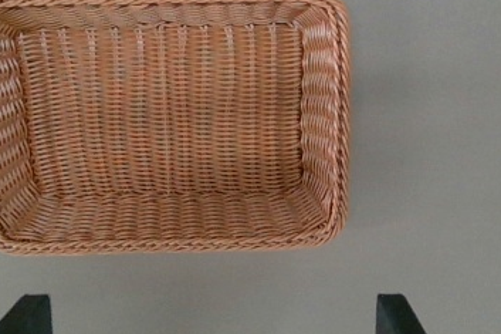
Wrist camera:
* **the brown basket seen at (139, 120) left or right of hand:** Left.
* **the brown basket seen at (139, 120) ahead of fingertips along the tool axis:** 38 cm.
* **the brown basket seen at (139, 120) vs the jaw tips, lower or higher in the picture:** Higher.
